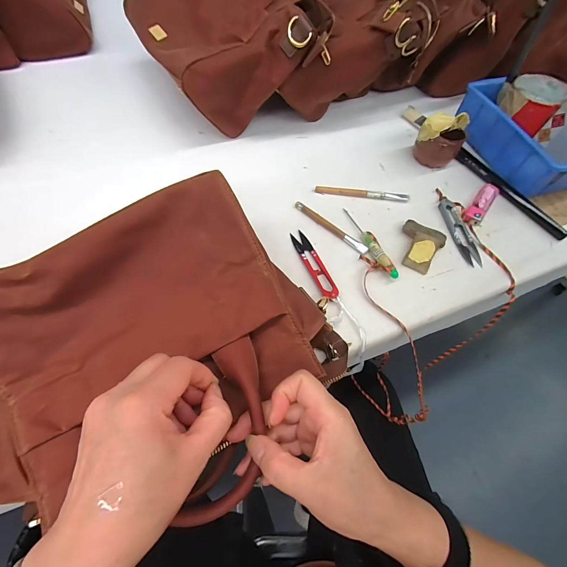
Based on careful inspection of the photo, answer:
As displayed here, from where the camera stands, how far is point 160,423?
0.570 ft

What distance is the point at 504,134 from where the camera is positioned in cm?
41.8

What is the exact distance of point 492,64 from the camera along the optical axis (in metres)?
0.480

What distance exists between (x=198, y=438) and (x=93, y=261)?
0.157 m

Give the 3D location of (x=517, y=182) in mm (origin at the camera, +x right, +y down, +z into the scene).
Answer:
(325, -140, 417)

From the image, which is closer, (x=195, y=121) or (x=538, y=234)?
(x=538, y=234)

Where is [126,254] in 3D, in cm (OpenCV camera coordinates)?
(-12.8, -2.3, 24.4)

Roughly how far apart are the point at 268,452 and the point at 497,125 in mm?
510

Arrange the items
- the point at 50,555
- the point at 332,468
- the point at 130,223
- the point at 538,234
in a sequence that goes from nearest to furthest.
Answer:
the point at 50,555, the point at 332,468, the point at 130,223, the point at 538,234

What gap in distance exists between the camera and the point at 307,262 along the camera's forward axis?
1.151ft

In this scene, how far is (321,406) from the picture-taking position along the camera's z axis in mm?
220

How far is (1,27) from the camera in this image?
46.4 cm

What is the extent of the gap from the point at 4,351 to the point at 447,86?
69.9cm

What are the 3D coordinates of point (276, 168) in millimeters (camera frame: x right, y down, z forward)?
(-10, -165, 431)

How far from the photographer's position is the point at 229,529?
0.424 m

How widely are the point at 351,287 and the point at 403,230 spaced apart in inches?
4.41

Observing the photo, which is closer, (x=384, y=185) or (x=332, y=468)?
(x=332, y=468)

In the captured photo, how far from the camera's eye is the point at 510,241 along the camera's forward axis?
380 mm

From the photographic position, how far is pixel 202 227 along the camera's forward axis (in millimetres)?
256

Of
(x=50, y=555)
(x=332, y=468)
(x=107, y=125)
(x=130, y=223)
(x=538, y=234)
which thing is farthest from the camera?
(x=107, y=125)

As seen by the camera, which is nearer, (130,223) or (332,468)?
(332,468)

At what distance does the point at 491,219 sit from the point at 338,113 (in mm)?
288

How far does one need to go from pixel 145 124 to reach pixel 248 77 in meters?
0.187
